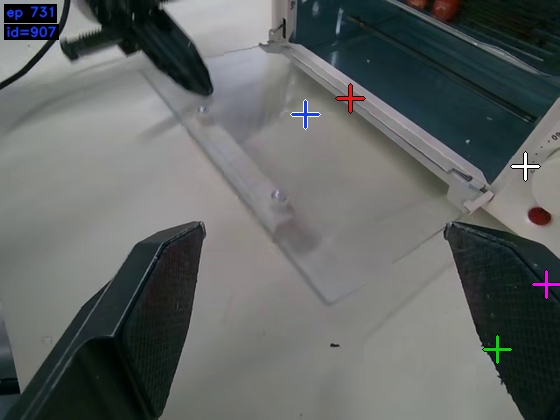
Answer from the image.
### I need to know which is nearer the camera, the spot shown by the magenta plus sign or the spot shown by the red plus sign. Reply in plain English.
Of the spot shown by the magenta plus sign and the spot shown by the red plus sign, the lower depth value goes to the spot shown by the magenta plus sign.

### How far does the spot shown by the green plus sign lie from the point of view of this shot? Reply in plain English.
The depth of the spot shown by the green plus sign is 76mm.

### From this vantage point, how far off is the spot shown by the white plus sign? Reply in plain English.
The spot shown by the white plus sign lies at roughly 198mm from the camera.

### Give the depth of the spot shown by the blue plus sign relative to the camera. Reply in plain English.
From where the picture was taken, the spot shown by the blue plus sign is about 335mm away.

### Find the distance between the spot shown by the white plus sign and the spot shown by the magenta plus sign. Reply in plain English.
The real-world distance between the spot shown by the white plus sign and the spot shown by the magenta plus sign is approximately 168mm.

